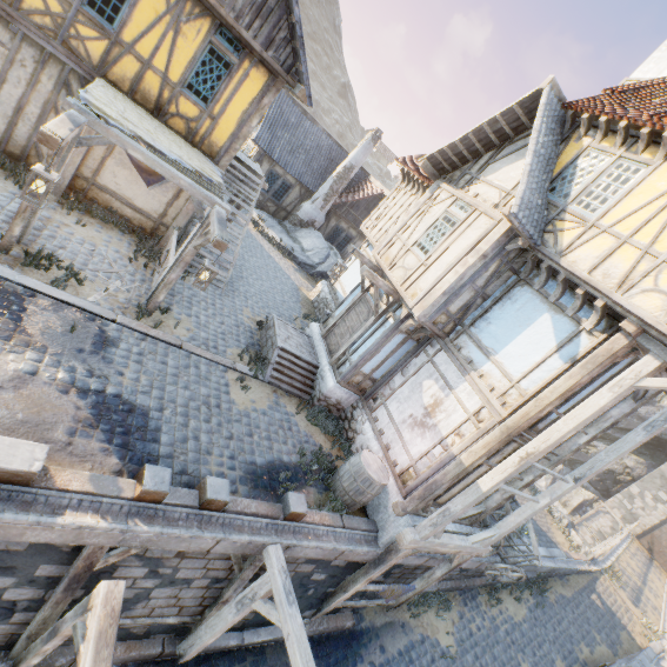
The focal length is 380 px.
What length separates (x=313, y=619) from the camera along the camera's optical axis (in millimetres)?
9177

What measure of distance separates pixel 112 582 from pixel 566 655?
15.9m

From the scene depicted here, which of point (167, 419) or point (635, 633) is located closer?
point (167, 419)

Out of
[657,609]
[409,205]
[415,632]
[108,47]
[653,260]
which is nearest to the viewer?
[653,260]

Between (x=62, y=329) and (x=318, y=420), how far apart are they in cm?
613

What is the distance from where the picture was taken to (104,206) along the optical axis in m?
10.6

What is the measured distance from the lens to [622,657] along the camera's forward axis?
47.3ft

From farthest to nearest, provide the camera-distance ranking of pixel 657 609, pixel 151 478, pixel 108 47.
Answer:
pixel 657 609 → pixel 108 47 → pixel 151 478

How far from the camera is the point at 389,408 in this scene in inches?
401

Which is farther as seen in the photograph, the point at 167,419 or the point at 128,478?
the point at 167,419

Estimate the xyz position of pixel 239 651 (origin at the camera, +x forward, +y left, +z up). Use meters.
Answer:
(8.15, 1.98, -6.73)

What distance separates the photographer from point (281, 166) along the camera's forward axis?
69.8ft

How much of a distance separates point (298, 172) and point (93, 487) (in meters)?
20.4

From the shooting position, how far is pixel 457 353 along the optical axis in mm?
9270

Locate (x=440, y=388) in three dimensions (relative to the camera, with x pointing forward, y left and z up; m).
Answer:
(9.27, -2.67, -1.37)

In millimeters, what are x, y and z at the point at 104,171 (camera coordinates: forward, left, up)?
(10120, 6019, 4282)

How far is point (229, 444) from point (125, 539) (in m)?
2.57

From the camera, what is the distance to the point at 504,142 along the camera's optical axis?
10.1 metres

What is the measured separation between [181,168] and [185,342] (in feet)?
12.7

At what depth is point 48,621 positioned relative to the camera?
574 centimetres

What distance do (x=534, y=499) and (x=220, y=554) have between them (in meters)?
7.03

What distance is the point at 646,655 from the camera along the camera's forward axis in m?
14.1

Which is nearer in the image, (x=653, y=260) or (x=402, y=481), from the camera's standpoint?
(x=653, y=260)
